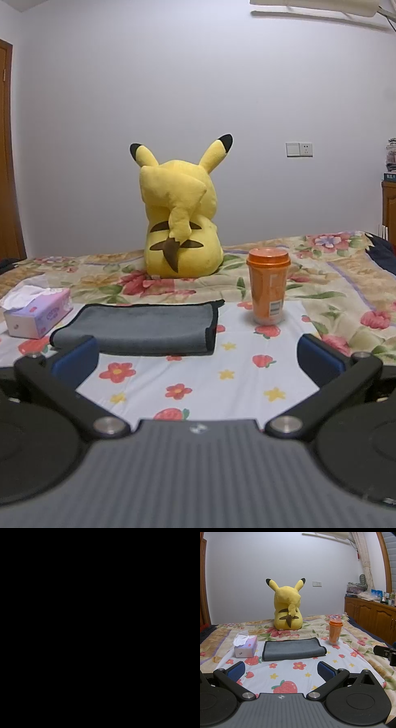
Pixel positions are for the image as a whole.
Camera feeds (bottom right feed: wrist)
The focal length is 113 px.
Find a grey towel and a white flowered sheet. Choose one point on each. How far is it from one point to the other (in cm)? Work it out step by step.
Grey towel: at (293, 649), depth ≈ 54.6 cm
White flowered sheet: at (288, 672), depth ≈ 41.4 cm
Offset across the image ≈ 7.8 cm
Depth offset = 54.6 − 41.4 = 13.2 cm
Distance = √(offset across the image² + depth offset²) = √(7.8² + 13.2²) = 15.3 cm
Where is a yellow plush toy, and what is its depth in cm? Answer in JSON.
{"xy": [288, 612], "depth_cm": 85.3}
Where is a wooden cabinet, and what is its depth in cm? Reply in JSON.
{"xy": [374, 618], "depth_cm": 115.8}
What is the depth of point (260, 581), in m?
1.657
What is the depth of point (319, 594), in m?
1.814
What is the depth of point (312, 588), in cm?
176.8
